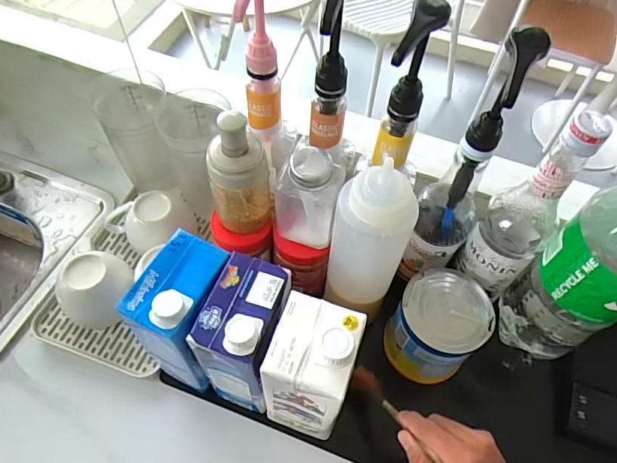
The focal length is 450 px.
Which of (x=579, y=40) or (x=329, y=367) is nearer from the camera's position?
(x=329, y=367)

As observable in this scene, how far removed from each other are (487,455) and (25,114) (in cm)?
77.2

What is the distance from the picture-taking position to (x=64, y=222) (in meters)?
0.655

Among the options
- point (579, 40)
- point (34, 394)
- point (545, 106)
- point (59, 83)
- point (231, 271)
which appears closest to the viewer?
point (231, 271)

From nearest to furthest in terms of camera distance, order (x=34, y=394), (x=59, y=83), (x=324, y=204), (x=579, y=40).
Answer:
1. (x=324, y=204)
2. (x=34, y=394)
3. (x=59, y=83)
4. (x=579, y=40)

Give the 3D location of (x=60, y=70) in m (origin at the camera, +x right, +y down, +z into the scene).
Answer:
(-0.339, -0.219, 0.629)

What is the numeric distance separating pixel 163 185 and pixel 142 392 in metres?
0.289

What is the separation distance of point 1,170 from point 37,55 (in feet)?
0.577

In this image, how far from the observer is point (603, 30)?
1551 millimetres

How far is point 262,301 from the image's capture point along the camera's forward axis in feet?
1.283

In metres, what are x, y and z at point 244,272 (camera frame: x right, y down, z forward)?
(-0.058, 0.037, 0.409)

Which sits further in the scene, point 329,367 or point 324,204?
point 324,204

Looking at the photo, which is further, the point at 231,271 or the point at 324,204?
the point at 324,204

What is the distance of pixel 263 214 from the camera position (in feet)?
1.656

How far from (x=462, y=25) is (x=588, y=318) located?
164.7 centimetres

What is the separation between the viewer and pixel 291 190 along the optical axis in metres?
0.441

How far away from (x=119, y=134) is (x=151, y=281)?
254mm

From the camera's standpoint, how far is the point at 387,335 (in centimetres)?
55.2

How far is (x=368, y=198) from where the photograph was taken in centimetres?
39.6

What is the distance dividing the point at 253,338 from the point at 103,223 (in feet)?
1.217

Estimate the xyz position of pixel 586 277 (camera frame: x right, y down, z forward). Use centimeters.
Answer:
(25.5, 4.2, 40.4)

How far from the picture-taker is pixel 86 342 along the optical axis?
55.5 centimetres

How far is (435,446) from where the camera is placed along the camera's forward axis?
1.225 feet
